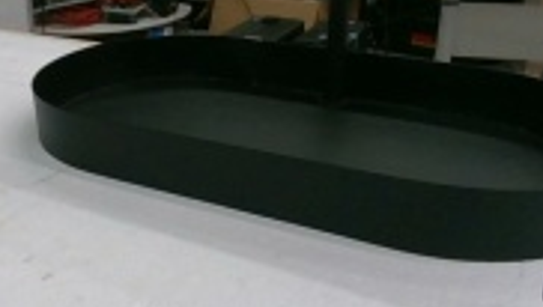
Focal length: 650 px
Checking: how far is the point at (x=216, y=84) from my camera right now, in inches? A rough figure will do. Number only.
17
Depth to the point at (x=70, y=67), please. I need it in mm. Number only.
385
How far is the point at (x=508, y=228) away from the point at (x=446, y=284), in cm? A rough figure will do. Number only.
3
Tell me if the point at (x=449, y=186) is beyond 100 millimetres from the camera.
yes
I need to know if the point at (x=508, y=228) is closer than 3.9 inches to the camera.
no
